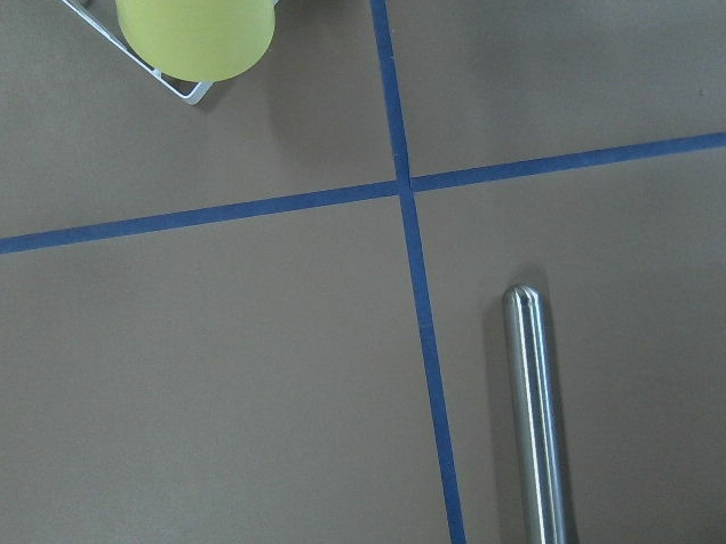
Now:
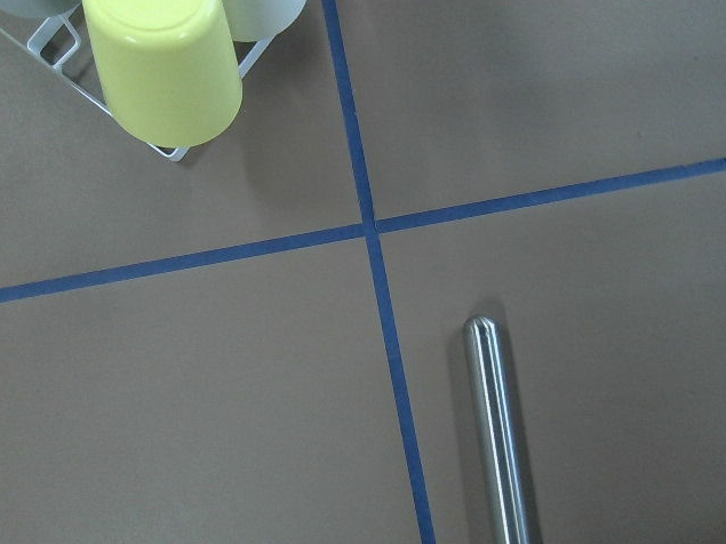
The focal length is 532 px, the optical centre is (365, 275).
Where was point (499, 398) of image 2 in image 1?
[539, 374]
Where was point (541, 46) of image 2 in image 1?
out of view
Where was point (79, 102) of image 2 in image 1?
[86, 34]
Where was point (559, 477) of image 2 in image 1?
[597, 459]
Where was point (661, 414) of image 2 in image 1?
[708, 396]
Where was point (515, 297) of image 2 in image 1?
[559, 267]
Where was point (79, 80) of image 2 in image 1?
[87, 6]
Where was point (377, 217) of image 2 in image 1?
[413, 174]
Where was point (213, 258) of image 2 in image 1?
[232, 214]
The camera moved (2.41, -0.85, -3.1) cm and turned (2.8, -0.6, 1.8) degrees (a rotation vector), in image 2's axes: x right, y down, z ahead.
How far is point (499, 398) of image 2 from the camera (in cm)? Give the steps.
In image 1: (539, 374)
Lens distortion: small
Corrected for the turn = (539, 374) rotated by (-2.8, 0.6, -1.8) degrees = (550, 396)
Shift in x = 550 - 499 = 51 px
Pixels from centre = 550 - 365 = 185 px
Depth = (focal length * move right - pixels from centre * move ahead) / shift = (532 * 2.41 - 185 * (-3.1)) / 51 = (1282.12 - (-573.5)) / 51 = 1855.62 / 51 = 36.4 cm
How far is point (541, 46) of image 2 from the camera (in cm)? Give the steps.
In image 1: out of view, so can't triangulate
Depth by eye ≈ 38.5 cm
